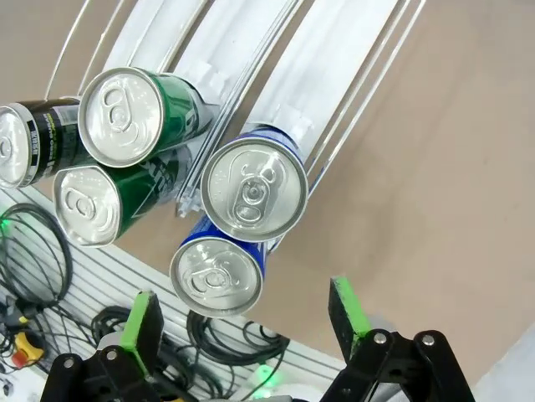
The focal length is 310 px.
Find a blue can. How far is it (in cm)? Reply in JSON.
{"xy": [216, 271], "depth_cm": 15.6}
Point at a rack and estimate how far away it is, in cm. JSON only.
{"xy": [223, 39], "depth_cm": 23.7}
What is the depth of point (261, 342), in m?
0.52
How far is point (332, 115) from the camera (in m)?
0.26
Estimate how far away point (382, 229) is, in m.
0.29
